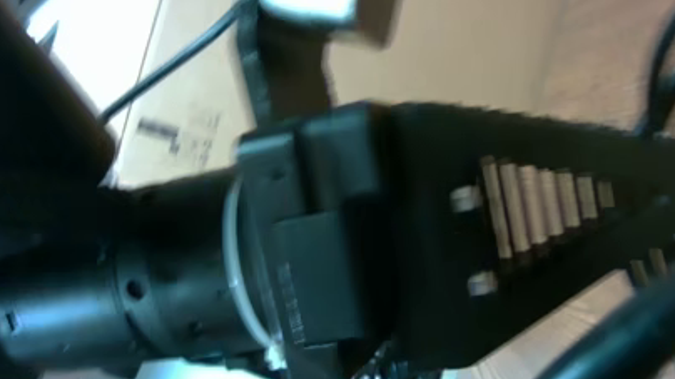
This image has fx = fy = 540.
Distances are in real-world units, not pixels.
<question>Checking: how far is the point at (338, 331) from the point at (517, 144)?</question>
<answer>approx. 2.4 inches</answer>
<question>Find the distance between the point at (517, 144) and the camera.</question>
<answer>approx. 5.0 inches</answer>
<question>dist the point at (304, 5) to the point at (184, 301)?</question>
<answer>approx. 3.2 inches</answer>
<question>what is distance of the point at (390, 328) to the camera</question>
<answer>approx. 5.0 inches</answer>
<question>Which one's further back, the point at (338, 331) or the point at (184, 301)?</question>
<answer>the point at (184, 301)</answer>
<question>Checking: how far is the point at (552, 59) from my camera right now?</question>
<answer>approx. 36.9 inches</answer>
